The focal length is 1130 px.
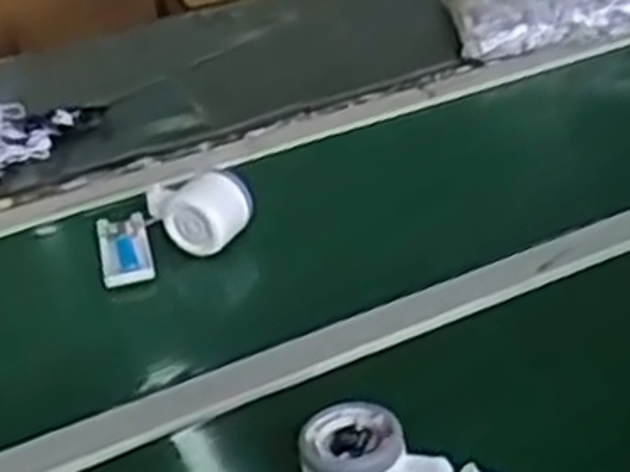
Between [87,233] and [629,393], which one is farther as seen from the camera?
[87,233]

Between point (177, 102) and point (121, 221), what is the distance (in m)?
0.255

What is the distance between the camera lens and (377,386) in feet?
3.152

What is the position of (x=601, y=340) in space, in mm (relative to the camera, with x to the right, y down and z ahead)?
(214, 78, 835)

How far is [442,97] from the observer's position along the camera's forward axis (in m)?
1.184

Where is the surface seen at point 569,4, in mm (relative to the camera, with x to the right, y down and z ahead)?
(277, -252, 1212)

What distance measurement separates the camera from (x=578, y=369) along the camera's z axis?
857mm

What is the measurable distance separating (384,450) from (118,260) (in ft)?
1.200

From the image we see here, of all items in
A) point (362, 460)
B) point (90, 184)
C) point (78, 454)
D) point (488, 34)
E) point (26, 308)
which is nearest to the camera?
point (362, 460)

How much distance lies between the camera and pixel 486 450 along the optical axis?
91.9cm

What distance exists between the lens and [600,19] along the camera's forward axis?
3.963 feet

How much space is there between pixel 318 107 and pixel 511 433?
16.13 inches

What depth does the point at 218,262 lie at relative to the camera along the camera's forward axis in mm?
943

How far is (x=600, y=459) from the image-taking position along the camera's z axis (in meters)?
0.858

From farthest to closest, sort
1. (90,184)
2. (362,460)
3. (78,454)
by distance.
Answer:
(90,184)
(78,454)
(362,460)

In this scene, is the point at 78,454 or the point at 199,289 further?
the point at 199,289

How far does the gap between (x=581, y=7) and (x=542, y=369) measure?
0.494 meters

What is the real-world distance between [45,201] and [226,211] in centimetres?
22.4

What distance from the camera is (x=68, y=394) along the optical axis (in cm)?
83.9

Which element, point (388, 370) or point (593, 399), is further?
point (388, 370)

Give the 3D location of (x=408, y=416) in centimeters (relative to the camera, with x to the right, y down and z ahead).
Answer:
(7.9, 15.3, 95.5)

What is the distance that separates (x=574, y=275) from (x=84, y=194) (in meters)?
0.460

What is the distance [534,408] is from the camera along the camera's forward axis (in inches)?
35.09
